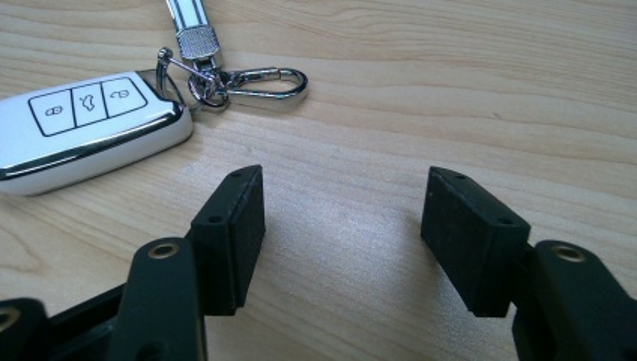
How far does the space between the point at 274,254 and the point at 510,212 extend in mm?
67

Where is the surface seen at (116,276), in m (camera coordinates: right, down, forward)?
(-0.063, 0.030, 0.101)

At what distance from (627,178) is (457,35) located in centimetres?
9.2

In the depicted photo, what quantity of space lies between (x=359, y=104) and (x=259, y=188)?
0.216 feet

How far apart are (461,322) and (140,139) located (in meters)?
0.119

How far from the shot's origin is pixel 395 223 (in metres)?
0.110

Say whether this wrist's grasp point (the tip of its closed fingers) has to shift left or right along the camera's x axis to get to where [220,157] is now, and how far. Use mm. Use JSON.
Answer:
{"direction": "left", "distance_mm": 46}

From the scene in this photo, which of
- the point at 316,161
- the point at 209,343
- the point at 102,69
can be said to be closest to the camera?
the point at 209,343

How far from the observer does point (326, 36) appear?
156mm

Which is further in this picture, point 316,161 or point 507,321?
point 316,161

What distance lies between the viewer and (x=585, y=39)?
0.158 metres

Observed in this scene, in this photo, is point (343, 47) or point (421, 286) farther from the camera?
point (343, 47)

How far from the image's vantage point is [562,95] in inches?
5.49

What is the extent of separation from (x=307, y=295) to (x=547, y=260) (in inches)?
2.48

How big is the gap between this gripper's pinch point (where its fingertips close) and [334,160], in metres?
0.017

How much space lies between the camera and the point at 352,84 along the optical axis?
0.141 meters

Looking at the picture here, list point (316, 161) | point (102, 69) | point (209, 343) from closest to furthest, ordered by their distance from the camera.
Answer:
point (209, 343) < point (316, 161) < point (102, 69)

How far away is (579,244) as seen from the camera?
10.8 cm

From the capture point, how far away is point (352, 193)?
116 mm

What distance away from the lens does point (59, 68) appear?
0.145 metres

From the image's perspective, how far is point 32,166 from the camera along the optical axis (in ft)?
0.337

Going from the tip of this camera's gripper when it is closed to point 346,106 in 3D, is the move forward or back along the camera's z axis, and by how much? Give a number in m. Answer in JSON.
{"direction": "forward", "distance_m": 0.023}

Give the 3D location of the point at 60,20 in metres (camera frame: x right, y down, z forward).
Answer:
(-0.128, -0.080, 0.162)

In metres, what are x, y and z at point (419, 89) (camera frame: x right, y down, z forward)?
(0.044, -0.039, 0.140)

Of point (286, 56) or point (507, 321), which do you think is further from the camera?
point (286, 56)

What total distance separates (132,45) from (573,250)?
7.13 inches

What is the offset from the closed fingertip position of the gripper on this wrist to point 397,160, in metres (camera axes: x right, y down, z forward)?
(0.021, -0.014, 0.010)
